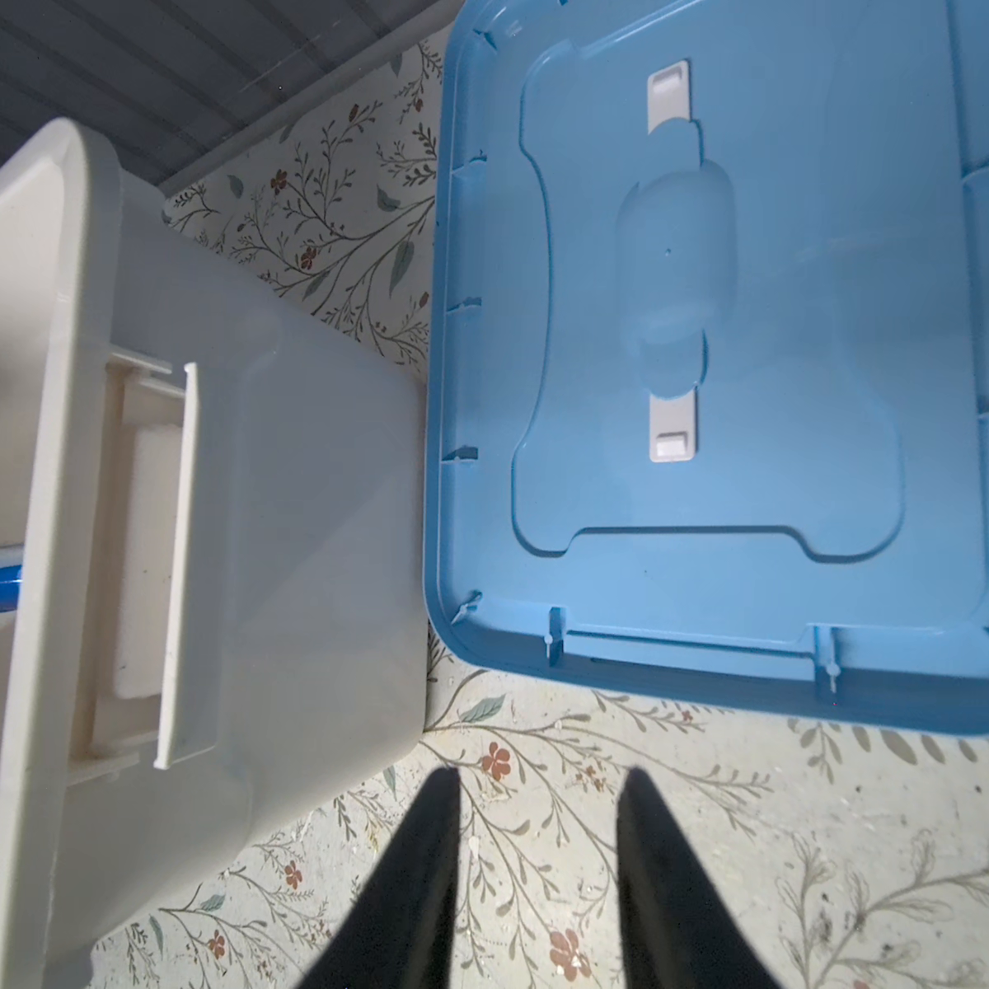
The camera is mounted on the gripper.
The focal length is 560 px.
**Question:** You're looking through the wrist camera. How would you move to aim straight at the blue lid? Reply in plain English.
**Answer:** Roughly 0.089 metres to the right and 0.036 metres up.

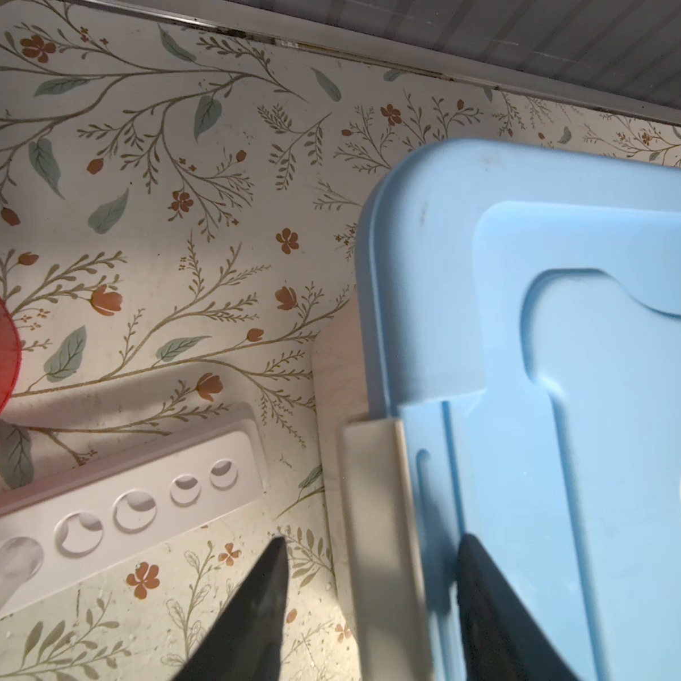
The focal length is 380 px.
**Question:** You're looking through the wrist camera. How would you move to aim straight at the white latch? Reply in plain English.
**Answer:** Roughly 0.003 metres to the right and 0.007 metres up.

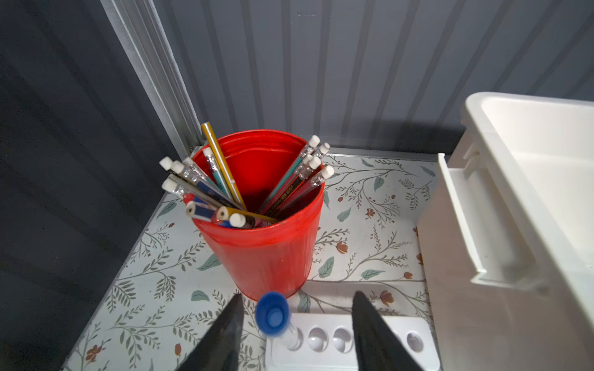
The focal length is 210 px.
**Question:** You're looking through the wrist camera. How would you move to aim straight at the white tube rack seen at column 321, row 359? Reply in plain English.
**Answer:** Roughly 0.021 metres to the right and 0.111 metres down.

